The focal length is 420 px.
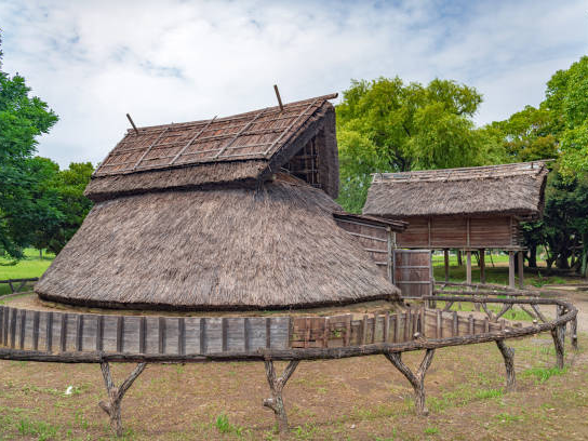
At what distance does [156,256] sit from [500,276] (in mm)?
30242

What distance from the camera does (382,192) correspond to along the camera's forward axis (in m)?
28.4

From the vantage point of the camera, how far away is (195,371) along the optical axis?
9.18 meters

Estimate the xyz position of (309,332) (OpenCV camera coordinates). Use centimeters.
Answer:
(37, 262, 985)

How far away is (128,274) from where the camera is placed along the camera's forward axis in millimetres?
11273

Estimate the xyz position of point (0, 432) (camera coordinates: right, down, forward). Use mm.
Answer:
(-4012, 2902, 5709)

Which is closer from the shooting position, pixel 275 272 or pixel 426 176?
pixel 275 272

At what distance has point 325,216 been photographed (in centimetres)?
1458

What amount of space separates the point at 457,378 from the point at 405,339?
2.93 m

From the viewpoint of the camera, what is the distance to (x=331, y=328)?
10.00m

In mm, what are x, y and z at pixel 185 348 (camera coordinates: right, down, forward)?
(-2471, 2910, 9519)

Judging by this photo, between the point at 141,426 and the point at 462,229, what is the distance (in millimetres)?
23190

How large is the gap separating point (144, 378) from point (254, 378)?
87.9 inches

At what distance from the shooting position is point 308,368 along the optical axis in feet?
31.0

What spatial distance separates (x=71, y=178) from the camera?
2561 centimetres

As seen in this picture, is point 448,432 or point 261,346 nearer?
point 448,432

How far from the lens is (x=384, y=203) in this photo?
27438 millimetres

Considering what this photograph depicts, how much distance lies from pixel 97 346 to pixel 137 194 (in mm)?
6831

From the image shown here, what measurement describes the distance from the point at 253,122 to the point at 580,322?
1416 centimetres

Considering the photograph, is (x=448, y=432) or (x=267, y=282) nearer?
(x=448, y=432)

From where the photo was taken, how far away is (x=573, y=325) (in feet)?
35.9

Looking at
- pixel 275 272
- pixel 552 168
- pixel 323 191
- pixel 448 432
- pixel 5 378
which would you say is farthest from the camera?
pixel 552 168

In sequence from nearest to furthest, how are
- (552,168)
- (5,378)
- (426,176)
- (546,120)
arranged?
(5,378) < (426,176) < (552,168) < (546,120)
